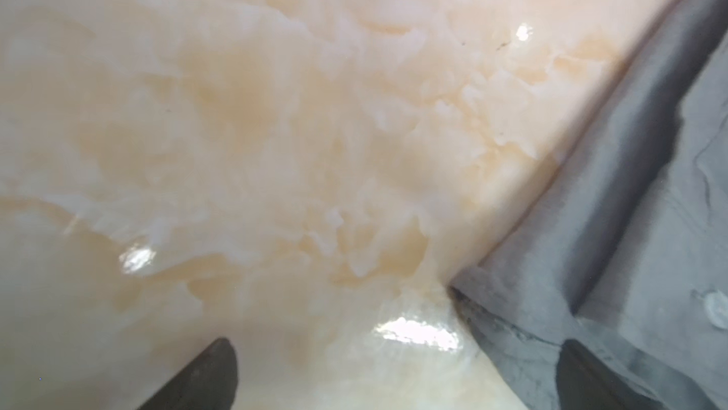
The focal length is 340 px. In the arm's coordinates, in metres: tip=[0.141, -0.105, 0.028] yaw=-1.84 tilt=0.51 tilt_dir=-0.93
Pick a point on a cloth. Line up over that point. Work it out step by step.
Cloth: at (705, 231)
Spot straight below the gripper: (367, 319)
Offset right in the image: about 0.143 m
Offset up in the image: about 0.020 m
Image right, in the arm's axes = (cos(yaw), sin(yaw)) = (cos(-1.84), sin(-1.84)) = (-0.266, -0.964)
Image up, in the arm's axes = (-sin(yaw), cos(yaw)) = (0.964, -0.266)
Move = offset right * image right + offset up * image up = 0.143 * (-0.266, -0.964) + 0.020 * (0.964, -0.266) = (-0.019, -0.143) m
Goal = tip + move = (0.141, -0.105) + (-0.019, -0.143) = (0.122, -0.248) m
Length of the move = sqrt((-0.019)^2 + (-0.143)^2) = 0.144 m
Lined up to begin with (within 0.02 m)? 0.144 >= 0.02, so no
